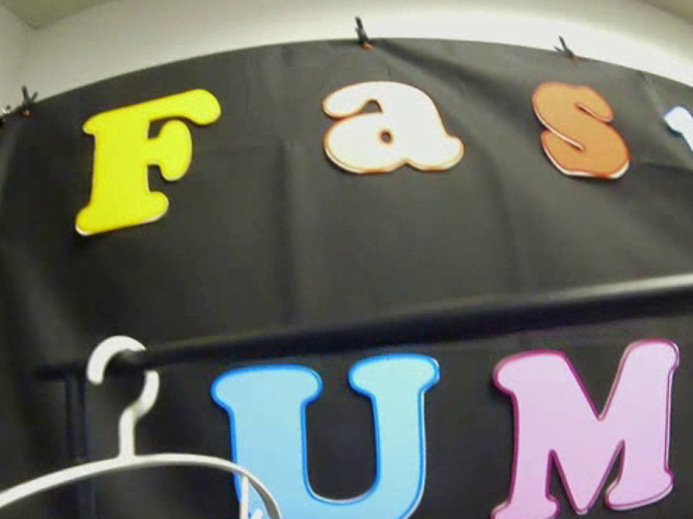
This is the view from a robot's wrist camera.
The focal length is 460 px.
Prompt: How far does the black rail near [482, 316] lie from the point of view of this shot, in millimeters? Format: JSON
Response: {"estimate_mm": 190}

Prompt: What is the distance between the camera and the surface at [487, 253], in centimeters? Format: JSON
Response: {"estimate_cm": 70.1}

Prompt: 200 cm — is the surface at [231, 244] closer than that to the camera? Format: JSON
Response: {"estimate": true}

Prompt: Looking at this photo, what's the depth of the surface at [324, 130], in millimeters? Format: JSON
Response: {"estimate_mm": 797}

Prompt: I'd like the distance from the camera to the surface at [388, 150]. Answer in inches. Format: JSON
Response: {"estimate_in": 30.7}

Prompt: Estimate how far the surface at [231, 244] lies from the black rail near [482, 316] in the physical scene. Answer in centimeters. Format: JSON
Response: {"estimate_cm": 58.1}

